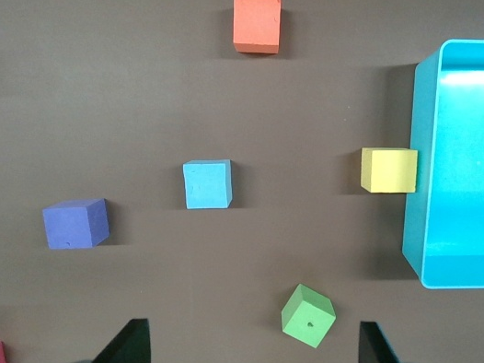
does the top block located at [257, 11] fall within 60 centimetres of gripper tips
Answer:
yes
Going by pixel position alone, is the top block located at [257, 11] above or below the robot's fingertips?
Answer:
above
